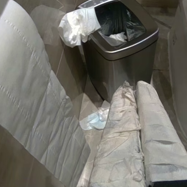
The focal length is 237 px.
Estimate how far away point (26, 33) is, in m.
0.216
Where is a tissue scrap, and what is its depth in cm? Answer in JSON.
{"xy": [97, 119], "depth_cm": 85.7}
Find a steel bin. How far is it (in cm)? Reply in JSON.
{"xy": [118, 61], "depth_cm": 64.3}
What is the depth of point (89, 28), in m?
0.636
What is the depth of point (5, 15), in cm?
19.8
